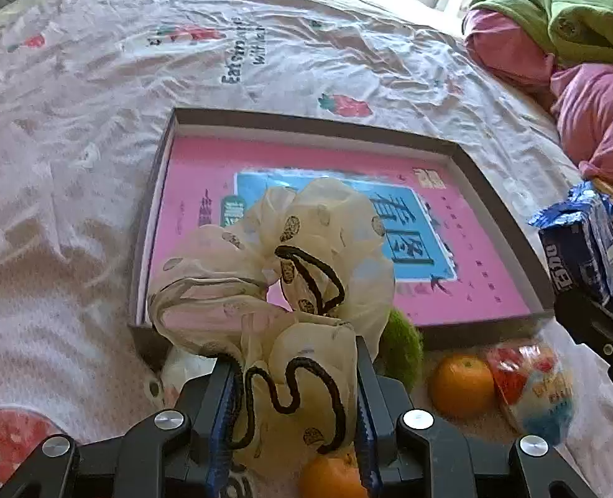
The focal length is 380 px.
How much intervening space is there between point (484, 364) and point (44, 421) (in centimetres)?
24.7

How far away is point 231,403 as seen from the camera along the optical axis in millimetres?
88

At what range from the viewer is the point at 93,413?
6.24 inches

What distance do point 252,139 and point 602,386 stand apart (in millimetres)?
396

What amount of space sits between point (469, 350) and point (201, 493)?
0.754 feet

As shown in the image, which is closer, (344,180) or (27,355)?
(27,355)

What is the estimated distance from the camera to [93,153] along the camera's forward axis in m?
0.278

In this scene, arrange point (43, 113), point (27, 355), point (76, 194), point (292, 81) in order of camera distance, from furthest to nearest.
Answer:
point (292, 81) → point (43, 113) → point (76, 194) → point (27, 355)

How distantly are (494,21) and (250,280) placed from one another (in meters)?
1.068

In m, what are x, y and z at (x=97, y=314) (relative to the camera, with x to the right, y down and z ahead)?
(-0.125, 0.040, 0.203)

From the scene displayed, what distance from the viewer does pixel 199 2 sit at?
0.611 metres

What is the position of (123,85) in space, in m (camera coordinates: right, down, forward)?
(-0.202, -0.181, 0.363)

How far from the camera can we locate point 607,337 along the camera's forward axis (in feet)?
0.415

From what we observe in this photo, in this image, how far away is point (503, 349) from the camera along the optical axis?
21.7 centimetres

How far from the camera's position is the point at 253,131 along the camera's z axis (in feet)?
1.144

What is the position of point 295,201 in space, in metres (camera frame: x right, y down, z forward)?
(-0.004, -0.016, 0.130)

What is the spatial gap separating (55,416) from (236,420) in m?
0.126

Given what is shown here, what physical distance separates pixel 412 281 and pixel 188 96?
0.303 meters

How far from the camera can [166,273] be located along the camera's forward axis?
0.108 meters

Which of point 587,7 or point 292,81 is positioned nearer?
point 292,81

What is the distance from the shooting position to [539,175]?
477 millimetres

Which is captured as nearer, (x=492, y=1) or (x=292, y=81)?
(x=292, y=81)

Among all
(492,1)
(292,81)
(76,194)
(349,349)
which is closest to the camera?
(349,349)
